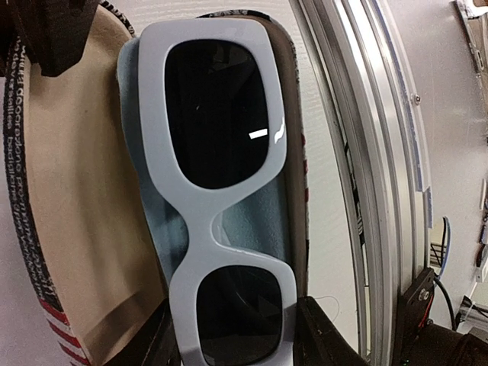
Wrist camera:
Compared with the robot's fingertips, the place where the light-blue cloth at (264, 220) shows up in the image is higher.
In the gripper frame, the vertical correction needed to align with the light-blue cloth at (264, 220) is 1.5 in up.
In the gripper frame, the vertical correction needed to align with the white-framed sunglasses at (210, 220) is 1.7 in up.
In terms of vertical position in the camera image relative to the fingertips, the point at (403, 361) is further down.
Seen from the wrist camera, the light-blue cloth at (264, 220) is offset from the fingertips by 0.4 in to the right.
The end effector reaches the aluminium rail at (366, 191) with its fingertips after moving 3.8 in to the right, 0.1 in up and 3.8 in forward.
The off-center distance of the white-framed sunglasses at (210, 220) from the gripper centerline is 0.3 in to the left.
